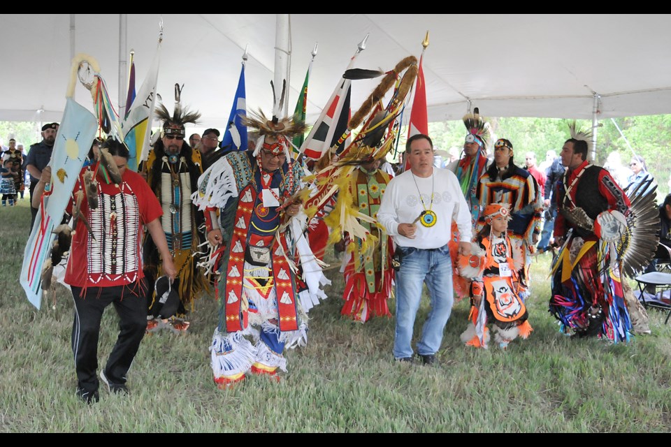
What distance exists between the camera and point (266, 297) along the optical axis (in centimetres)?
327

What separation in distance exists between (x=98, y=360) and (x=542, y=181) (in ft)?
25.8

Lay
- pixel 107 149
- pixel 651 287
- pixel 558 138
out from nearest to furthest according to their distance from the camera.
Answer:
1. pixel 107 149
2. pixel 651 287
3. pixel 558 138

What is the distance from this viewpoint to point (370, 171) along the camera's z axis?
14.6ft

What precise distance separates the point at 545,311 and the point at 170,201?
3.48 meters

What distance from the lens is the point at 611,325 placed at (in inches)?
162

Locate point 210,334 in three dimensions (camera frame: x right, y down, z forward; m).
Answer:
(-0.93, 0.83, 4.13)

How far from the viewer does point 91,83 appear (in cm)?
279

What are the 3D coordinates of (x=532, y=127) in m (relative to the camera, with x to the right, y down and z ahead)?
(8.53, -4.17, 24.06)

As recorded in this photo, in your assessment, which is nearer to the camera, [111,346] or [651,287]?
[111,346]

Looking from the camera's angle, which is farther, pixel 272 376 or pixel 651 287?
pixel 651 287

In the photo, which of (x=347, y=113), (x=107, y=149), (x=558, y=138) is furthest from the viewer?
(x=558, y=138)

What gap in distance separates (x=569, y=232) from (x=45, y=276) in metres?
3.67

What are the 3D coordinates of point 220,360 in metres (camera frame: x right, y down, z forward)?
(-0.67, 0.80, 3.21)

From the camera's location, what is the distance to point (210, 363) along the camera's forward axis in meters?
3.55

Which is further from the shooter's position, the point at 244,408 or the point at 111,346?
the point at 111,346

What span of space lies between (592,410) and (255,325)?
202cm

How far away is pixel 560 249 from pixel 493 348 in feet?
3.61

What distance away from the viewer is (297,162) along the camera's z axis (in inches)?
134

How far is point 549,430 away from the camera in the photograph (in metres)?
2.75

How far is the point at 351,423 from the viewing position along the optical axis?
2.74 meters

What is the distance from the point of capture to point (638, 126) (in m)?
20.3

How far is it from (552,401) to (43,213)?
9.55 feet
